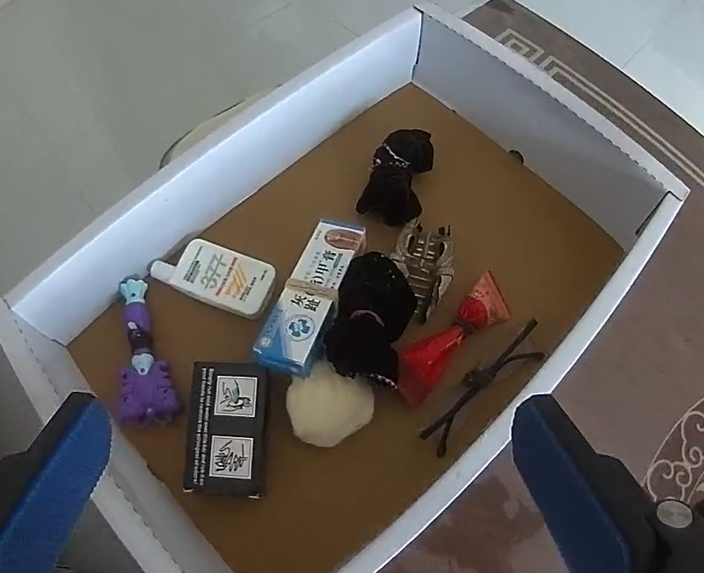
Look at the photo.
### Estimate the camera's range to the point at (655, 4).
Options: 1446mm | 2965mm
1446mm

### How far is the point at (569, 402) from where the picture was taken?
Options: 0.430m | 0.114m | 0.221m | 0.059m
0.430m

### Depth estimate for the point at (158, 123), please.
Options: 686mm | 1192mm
1192mm

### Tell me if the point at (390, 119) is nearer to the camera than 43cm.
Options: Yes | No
No

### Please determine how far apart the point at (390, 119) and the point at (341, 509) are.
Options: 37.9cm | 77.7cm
37.9cm

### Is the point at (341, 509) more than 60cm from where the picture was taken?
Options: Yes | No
No

